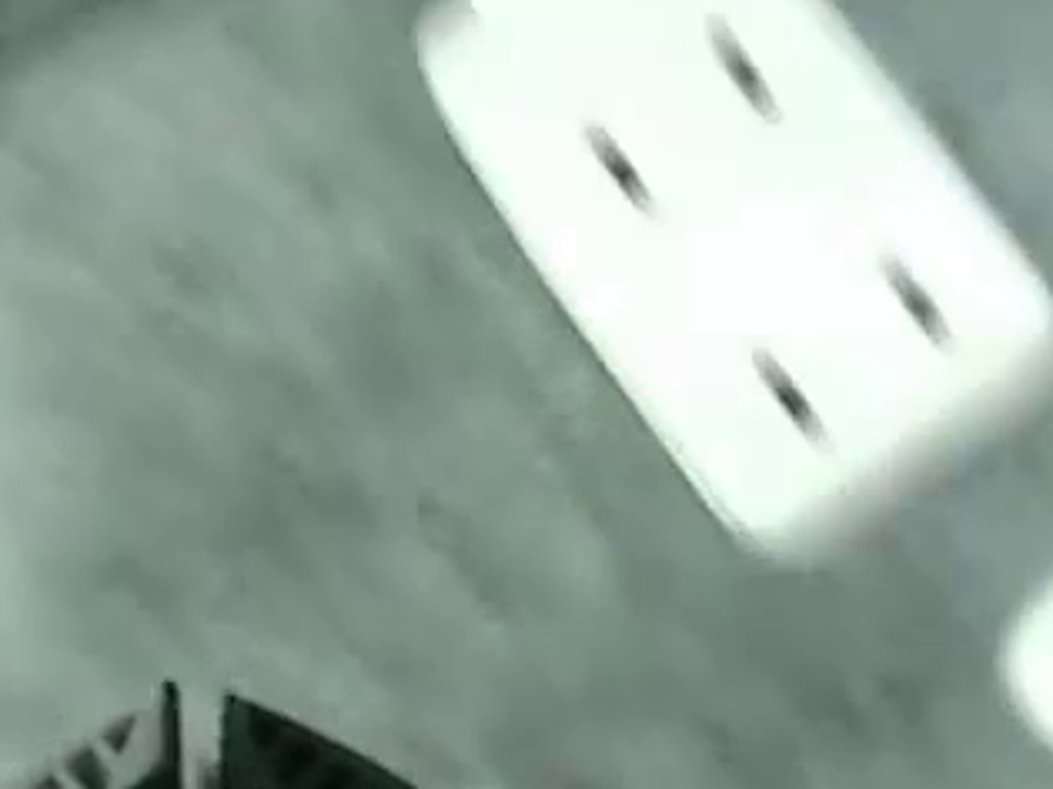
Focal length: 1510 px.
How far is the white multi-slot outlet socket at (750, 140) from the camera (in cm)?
11.5
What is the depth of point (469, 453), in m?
0.144
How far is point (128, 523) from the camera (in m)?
0.149
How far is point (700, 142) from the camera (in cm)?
11.8
